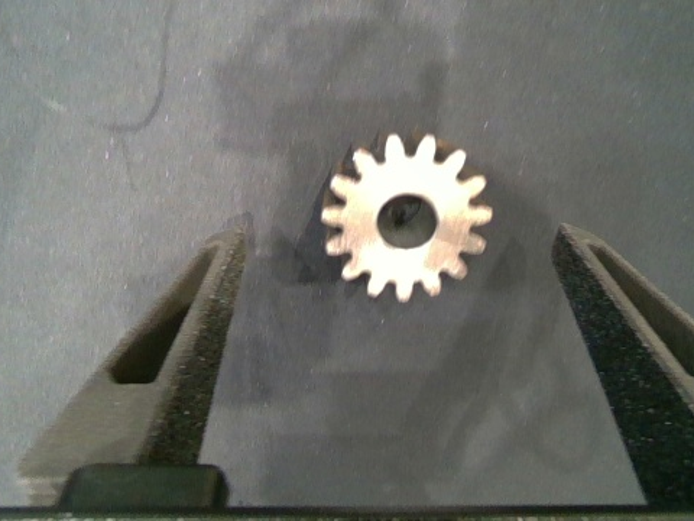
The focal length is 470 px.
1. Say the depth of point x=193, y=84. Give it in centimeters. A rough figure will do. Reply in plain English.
I'd estimate 13 cm.
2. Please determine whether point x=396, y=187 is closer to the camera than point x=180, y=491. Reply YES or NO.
NO
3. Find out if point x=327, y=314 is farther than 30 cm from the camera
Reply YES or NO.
NO
